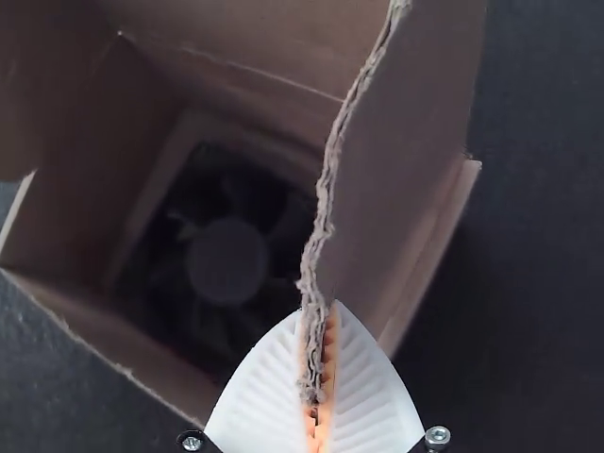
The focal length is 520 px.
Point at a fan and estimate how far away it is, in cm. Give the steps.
Location: (231, 228)
Opposite edges: (179, 339), (276, 178)
Span in pixels = sqrt((276 - 179)^2 + (339 - 178)^2) = 188 px
Actual span: about 9.1 cm
Distance = focal length * actual span / span in pixels = 520 * 9.1 / 188 = 25.2 cm
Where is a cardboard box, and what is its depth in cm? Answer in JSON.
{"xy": [106, 103], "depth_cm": 22.4}
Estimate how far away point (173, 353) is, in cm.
23.7
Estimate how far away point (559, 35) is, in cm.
26.3
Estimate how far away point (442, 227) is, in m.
0.164
